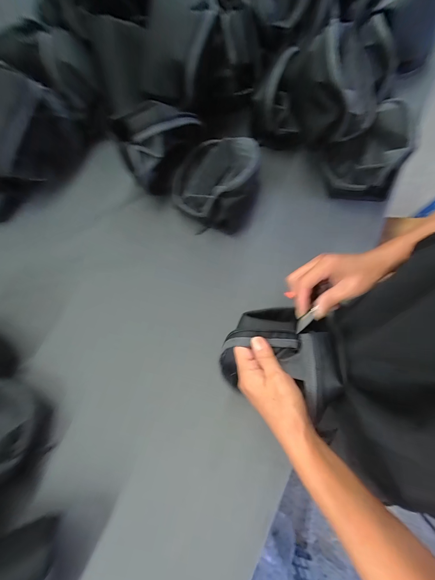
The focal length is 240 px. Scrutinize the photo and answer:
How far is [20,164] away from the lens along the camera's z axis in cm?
46.7

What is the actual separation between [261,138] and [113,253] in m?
0.41

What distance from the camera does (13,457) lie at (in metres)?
0.35

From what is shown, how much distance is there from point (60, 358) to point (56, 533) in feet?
0.90

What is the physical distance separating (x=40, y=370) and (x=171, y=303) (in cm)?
27.4

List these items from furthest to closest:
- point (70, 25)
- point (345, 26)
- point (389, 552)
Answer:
1. point (70, 25)
2. point (345, 26)
3. point (389, 552)

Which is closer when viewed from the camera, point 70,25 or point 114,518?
point 114,518

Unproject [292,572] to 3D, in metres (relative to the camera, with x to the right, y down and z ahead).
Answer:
(0.288, 1.091, 0.916)

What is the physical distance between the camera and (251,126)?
1.649ft

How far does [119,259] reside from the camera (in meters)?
0.49

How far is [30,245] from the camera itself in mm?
478

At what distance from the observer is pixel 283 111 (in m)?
0.45

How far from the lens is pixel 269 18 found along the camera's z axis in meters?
0.44

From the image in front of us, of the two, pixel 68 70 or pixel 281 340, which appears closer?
pixel 281 340

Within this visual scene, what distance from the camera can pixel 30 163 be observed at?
1.577 ft

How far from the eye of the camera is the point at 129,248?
489mm

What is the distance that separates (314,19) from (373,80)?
0.596 feet

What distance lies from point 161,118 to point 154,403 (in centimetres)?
52.5

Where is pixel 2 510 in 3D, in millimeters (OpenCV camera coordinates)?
(-327, 336, 361)

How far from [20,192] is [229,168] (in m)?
0.45

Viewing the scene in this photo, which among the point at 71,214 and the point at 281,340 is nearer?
the point at 281,340

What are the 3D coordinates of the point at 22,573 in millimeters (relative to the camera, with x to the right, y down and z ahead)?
(-235, 342, 287)

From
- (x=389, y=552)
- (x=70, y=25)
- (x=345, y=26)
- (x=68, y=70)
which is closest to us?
(x=389, y=552)
